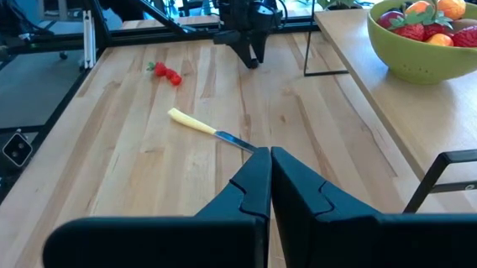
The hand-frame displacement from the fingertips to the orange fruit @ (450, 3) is 207 mm to the right, 67 mm up and 220 mm forward.
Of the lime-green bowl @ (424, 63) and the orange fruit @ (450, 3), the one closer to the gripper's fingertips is the lime-green bowl.
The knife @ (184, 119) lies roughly 423 mm from the fingertips.
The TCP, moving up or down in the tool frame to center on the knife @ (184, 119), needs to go 131 mm down.
